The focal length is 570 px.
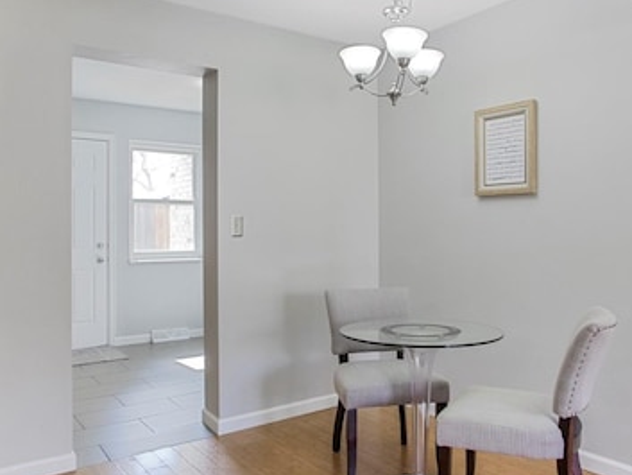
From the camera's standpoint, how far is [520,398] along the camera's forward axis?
2.28 metres

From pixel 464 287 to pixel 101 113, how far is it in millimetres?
4124

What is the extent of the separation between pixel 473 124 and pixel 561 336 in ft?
4.16

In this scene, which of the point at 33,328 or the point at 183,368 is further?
the point at 183,368

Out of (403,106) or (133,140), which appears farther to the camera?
(133,140)

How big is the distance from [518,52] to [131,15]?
204 centimetres

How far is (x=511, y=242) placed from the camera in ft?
9.96

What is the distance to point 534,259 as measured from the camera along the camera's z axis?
291 cm

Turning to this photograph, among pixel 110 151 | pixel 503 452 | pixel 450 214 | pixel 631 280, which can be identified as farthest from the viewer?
pixel 110 151

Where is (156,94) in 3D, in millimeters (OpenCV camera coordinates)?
(-1461, -1329, 5435)

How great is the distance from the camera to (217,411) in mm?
3351

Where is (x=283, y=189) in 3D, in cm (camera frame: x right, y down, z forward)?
(-19, -30, 356)

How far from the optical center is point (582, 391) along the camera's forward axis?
75.9 inches

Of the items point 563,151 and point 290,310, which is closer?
point 563,151

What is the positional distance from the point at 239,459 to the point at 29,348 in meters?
1.13

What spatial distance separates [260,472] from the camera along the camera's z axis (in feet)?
9.14

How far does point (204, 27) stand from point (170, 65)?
289 mm

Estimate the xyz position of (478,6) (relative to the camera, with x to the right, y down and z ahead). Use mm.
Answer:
(911, -1286, 3125)

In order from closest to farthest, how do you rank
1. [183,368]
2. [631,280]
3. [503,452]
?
[503,452], [631,280], [183,368]

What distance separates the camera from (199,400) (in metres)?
3.98

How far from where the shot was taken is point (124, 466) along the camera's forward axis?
2.90m

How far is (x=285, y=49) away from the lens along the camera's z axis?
11.7 ft

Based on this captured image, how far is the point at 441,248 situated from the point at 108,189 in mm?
3707
